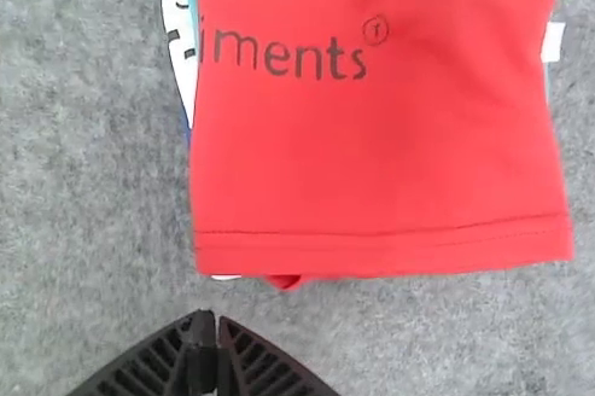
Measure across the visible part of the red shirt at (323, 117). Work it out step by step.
Actual span: about 13.8 cm
Endpoints: (188, 120), (549, 113)
Span in the image = sqrt((549 - 188)^2 + (120 - 113)^2) = 361 px
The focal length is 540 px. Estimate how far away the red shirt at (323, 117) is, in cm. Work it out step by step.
Depth = focal length * actual span / span in the image = 540 * 13.8 / 361 = 20.6 cm
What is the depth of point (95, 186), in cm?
26.2
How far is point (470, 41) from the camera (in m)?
0.205
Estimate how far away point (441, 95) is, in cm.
21.1
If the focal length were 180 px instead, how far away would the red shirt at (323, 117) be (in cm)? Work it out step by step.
Depth = focal length * actual span / span in the image = 180 * 13.8 / 361 = 6.9 cm
